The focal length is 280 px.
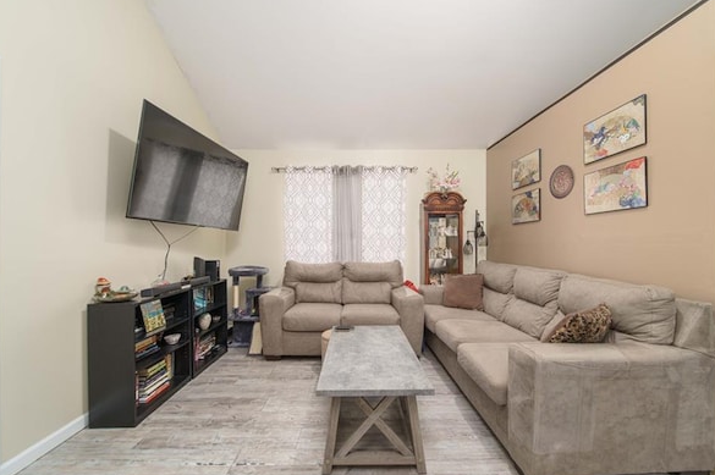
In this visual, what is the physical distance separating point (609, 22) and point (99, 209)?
13.2 ft

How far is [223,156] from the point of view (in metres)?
2.83

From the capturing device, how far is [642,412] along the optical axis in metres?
1.29

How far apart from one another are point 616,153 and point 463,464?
2.27 m

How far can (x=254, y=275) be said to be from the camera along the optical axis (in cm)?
325

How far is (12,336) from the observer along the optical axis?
4.67 ft

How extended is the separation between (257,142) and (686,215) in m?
4.00

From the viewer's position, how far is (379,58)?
8.71ft

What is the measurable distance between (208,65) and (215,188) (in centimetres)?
122

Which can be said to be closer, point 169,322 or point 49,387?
point 49,387

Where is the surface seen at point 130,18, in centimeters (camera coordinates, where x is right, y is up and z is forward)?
(-178, 171, 220)

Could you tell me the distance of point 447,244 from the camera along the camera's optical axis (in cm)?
375

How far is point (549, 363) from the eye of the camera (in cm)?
126

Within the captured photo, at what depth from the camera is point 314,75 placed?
112 inches

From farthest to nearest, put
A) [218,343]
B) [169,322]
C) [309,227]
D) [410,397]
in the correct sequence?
[309,227] > [218,343] > [169,322] > [410,397]

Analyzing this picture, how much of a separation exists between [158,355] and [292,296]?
4.40ft

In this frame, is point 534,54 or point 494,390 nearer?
point 494,390

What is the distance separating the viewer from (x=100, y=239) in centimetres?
193

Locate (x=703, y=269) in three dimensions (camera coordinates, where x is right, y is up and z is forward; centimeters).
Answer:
(182, -17, 145)

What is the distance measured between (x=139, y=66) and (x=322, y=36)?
5.02ft

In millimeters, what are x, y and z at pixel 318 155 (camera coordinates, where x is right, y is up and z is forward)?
(-542, 1124, 3843)

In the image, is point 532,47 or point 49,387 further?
point 532,47

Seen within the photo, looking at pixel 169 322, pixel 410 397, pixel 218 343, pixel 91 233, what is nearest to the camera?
pixel 410 397
